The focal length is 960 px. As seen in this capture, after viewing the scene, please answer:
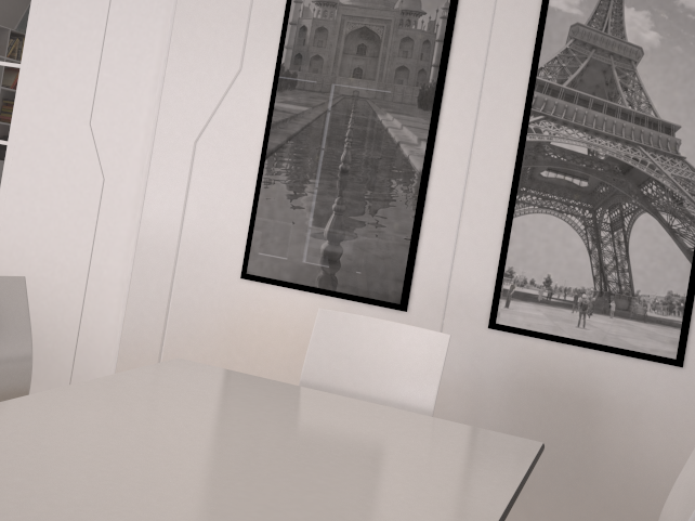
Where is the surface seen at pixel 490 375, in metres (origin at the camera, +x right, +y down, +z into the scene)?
(0.60, 0.48, 4.03)

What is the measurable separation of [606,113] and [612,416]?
1.22 meters

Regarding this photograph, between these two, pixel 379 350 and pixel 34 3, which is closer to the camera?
pixel 379 350

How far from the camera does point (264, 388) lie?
2947 millimetres

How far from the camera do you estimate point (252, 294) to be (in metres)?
4.36

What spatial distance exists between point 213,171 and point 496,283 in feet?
4.56

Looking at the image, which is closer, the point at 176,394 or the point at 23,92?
the point at 176,394

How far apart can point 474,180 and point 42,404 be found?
86.2 inches

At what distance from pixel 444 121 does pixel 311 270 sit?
87 cm

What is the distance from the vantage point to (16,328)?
297cm

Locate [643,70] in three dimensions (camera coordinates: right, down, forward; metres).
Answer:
(1.19, -0.76, 3.78)

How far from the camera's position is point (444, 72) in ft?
13.3

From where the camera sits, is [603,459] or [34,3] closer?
[603,459]

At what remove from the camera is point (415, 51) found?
4.08 meters

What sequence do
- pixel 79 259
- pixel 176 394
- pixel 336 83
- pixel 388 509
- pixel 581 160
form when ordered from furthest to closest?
pixel 79 259
pixel 336 83
pixel 581 160
pixel 176 394
pixel 388 509

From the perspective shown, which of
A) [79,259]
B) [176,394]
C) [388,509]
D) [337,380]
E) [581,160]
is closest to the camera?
[388,509]

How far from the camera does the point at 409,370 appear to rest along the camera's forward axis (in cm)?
323

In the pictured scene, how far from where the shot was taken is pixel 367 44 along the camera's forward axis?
13.6 feet

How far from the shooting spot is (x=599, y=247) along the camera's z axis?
12.6ft

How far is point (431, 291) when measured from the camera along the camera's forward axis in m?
4.10

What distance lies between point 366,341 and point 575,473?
1210mm

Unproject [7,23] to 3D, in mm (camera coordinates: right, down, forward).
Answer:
(-1773, -1236, 4990)

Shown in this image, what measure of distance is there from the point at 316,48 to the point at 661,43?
4.84 feet
